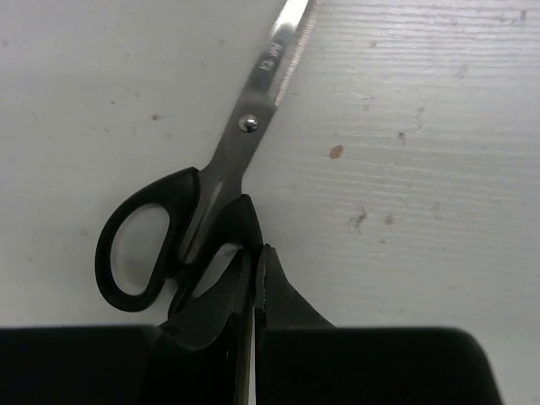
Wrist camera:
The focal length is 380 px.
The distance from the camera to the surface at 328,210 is 147mm.
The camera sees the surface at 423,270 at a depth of 147mm.
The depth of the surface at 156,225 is 153mm.
